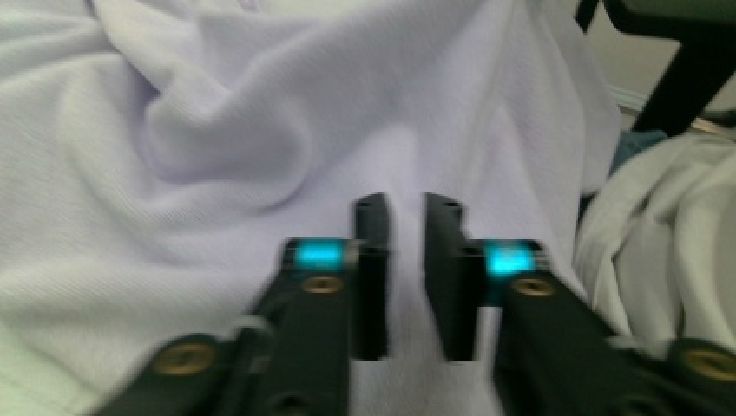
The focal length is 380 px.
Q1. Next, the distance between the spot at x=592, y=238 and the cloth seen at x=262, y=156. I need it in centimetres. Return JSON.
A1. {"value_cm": 23.0}

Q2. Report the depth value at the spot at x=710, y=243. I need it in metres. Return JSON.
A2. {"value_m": 0.205}

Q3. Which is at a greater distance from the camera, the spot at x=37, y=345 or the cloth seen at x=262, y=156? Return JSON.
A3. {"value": "cloth seen at x=262, y=156"}

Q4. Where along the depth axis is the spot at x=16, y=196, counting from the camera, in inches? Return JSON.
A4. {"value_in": 6.4}

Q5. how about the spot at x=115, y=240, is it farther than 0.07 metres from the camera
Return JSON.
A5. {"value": true}

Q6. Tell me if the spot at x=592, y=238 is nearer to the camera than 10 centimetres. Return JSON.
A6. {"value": false}

